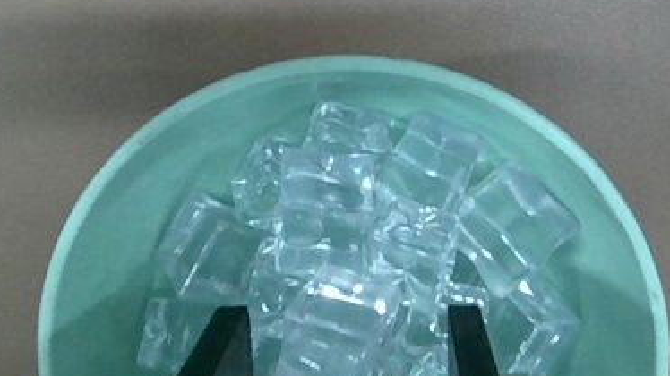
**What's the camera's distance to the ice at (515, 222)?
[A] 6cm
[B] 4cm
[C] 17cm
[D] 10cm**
C

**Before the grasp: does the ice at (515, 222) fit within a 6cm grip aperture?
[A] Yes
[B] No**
A

